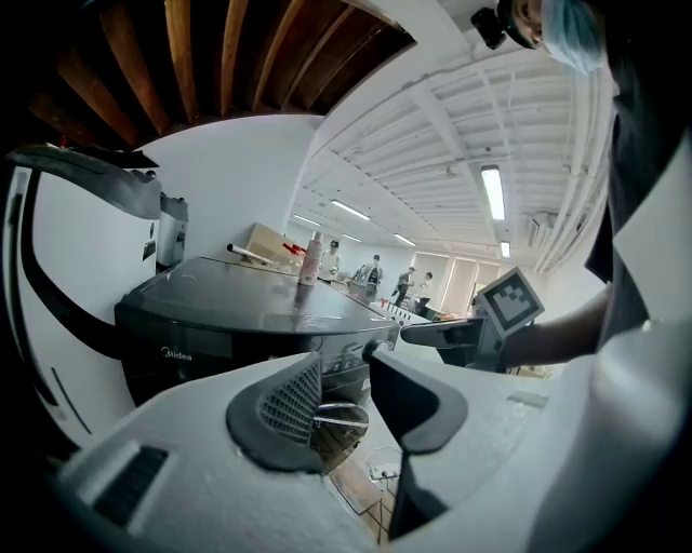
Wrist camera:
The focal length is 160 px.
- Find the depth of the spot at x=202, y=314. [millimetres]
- 191 mm
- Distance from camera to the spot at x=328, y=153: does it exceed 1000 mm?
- yes
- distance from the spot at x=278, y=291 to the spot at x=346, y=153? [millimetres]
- 2704 mm
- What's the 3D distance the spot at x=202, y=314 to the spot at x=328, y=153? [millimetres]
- 2918 mm
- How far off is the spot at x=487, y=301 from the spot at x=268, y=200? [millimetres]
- 1747 mm
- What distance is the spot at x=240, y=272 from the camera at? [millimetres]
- 511 mm
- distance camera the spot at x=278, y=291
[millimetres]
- 444 mm
